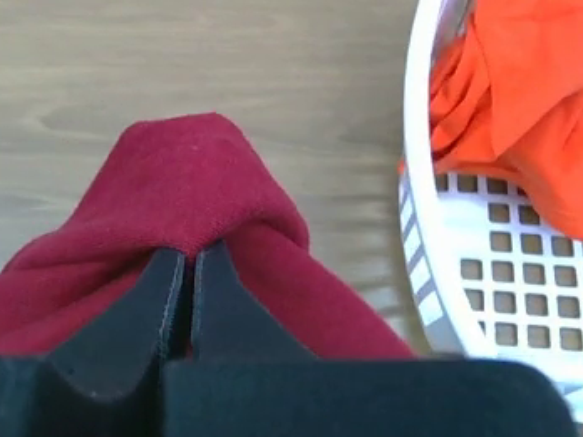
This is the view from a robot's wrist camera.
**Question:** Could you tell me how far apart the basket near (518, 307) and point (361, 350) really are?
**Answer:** 15.7 inches.

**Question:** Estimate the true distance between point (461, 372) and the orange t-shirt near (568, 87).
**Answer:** 16.3 inches.

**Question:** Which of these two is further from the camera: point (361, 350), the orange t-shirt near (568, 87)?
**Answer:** The orange t-shirt near (568, 87).

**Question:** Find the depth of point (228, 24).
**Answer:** 21.2 inches.

